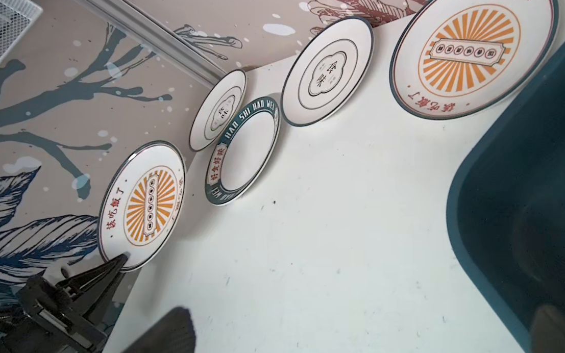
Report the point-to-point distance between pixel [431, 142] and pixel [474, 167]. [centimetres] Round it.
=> about 12 centimetres
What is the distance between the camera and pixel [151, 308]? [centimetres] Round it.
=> about 62 centimetres
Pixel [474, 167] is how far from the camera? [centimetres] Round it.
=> about 20 centimetres
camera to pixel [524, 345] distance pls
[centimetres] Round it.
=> about 15 centimetres
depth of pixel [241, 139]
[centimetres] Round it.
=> about 62 centimetres
